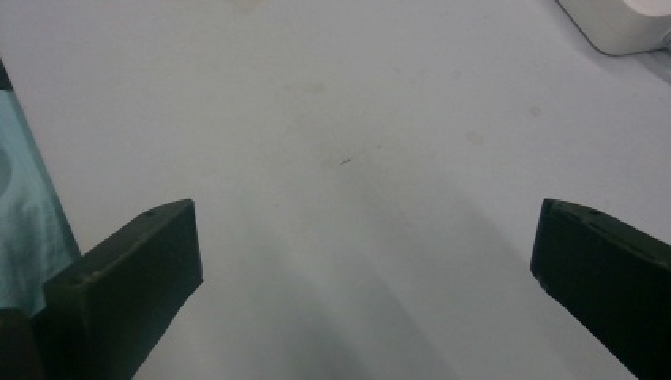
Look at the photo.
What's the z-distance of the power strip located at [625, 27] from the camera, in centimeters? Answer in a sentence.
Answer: From where the picture was taken, the power strip located at [625, 27] is about 19.6 centimeters away.
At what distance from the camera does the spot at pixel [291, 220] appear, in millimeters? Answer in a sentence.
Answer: In camera coordinates, the spot at pixel [291, 220] has a depth of 157 millimeters.
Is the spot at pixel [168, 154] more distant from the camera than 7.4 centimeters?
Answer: yes
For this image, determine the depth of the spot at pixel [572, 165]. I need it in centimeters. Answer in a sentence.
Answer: In camera coordinates, the spot at pixel [572, 165] has a depth of 17.7 centimeters.
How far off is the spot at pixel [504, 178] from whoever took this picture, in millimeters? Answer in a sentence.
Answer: Seen from the camera, the spot at pixel [504, 178] lies at a depth of 172 millimeters.
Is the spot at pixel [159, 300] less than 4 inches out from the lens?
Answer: yes
